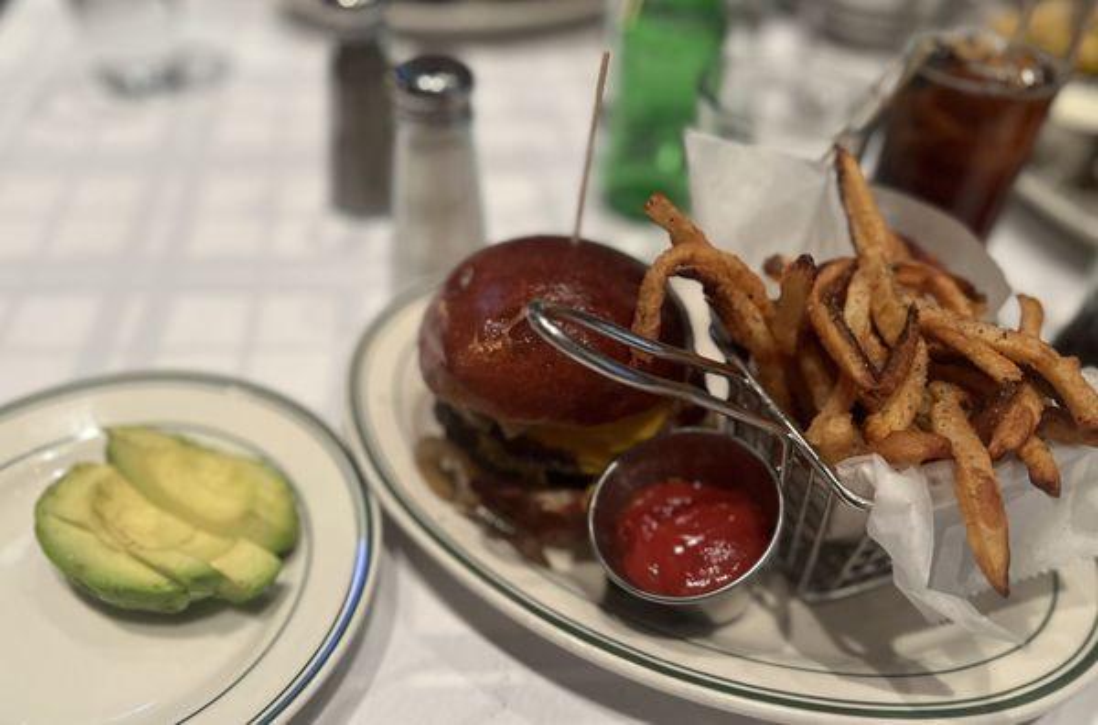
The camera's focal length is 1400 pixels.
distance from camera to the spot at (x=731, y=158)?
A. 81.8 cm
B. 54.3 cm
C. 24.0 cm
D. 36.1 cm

B

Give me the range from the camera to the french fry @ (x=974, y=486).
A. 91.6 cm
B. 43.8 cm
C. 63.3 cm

B

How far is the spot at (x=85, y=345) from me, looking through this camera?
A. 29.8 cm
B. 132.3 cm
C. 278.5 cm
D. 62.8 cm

D

